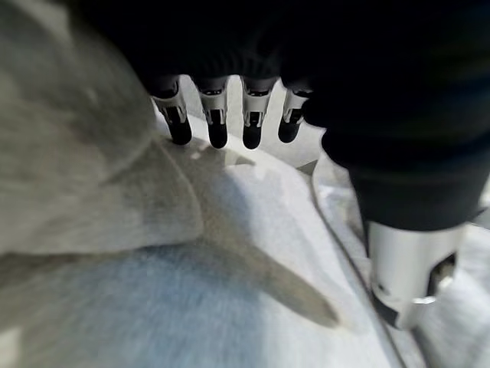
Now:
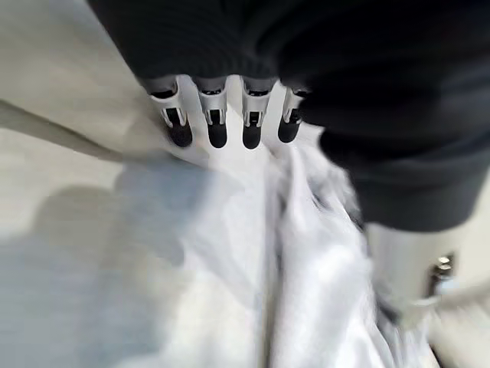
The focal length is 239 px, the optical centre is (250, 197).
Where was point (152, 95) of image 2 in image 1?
on the gripper
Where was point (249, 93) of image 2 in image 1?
on the gripper
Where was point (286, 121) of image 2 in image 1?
on the gripper
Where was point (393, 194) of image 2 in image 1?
on the gripper
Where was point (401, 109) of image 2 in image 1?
on the gripper
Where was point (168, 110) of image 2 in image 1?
on the gripper
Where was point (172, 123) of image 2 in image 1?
on the gripper
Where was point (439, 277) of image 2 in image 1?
on the gripper
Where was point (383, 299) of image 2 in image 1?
on the gripper
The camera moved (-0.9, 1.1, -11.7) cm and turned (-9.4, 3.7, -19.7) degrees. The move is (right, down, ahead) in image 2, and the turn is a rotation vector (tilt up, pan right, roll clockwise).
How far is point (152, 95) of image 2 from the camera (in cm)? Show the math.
Same point in image 1: it moves with the camera, so can't triangulate
Depth ≈ 10.6 cm
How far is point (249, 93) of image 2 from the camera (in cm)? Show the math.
Same point in image 1: it moves with the camera, so can't triangulate
Depth ≈ 13.1 cm
